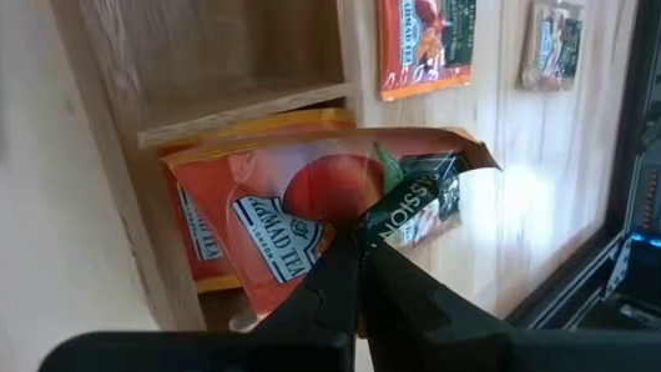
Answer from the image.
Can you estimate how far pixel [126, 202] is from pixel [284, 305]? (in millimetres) 59
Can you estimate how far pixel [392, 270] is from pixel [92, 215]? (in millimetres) 109
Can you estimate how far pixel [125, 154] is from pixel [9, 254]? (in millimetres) 67
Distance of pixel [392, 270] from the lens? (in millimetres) 82
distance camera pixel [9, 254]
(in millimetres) 124
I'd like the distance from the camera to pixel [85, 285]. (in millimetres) 141
